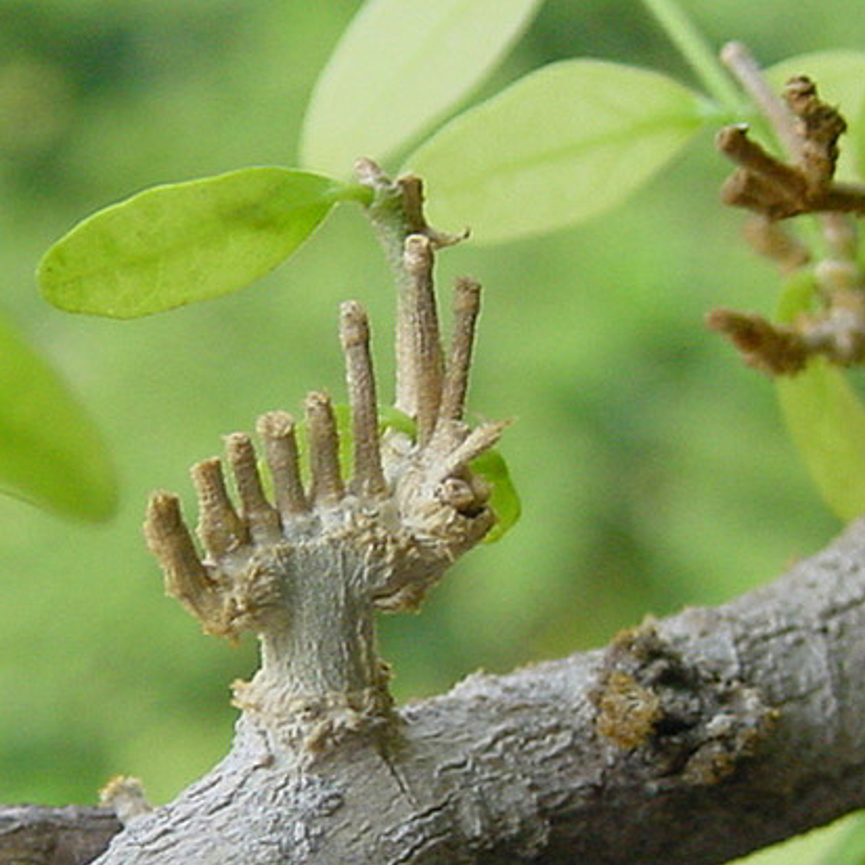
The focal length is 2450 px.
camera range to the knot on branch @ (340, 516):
18.8 cm
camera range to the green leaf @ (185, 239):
19.3 cm
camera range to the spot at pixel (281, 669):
19.1 cm
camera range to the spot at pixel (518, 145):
24.0 cm
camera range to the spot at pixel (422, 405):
19.1 cm
